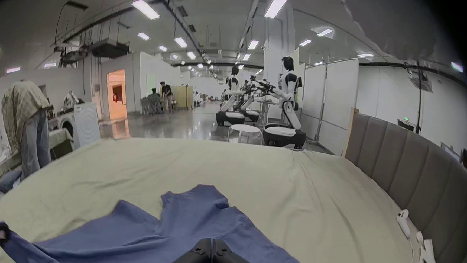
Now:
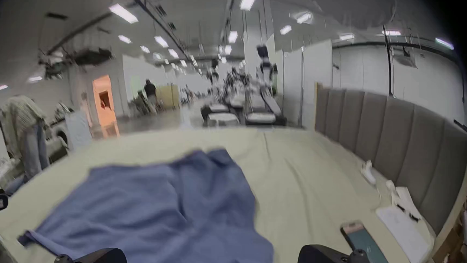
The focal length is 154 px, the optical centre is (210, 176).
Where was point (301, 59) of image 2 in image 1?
[325, 75]
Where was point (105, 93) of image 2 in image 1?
[119, 87]
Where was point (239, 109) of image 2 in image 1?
[254, 118]
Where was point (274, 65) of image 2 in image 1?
[299, 79]
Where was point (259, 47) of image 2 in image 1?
[285, 59]
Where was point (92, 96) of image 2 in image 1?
[105, 89]
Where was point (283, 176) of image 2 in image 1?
[339, 231]
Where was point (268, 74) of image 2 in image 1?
[293, 88]
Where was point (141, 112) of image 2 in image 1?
[154, 110]
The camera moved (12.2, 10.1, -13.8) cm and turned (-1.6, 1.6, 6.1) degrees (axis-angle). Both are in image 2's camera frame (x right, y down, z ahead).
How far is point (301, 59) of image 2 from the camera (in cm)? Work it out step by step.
Match in image 1: (325, 75)
Lens distortion: too large to triangulate
Depth by eye ≈ 228.5 cm
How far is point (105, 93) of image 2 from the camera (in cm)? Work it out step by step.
Match in image 1: (119, 87)
Lens distortion: too large to triangulate
Depth by eye ≈ 562.8 cm
